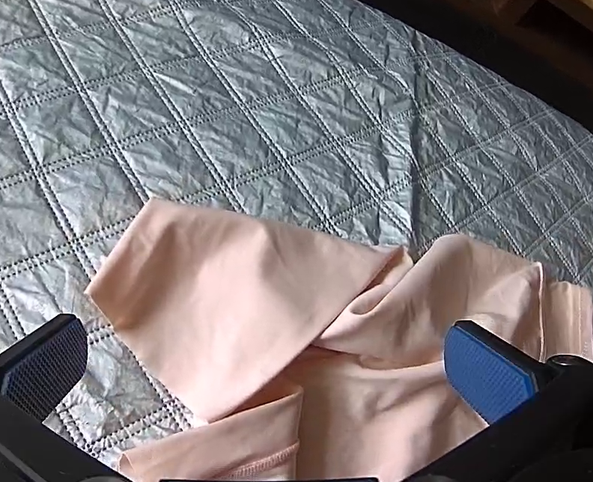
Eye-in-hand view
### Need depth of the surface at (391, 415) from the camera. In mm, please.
318

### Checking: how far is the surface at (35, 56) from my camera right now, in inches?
13.2

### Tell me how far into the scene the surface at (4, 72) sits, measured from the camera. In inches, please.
12.6

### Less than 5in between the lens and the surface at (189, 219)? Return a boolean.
false

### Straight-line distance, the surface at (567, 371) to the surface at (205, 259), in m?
0.240

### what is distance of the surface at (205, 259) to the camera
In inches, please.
12.2

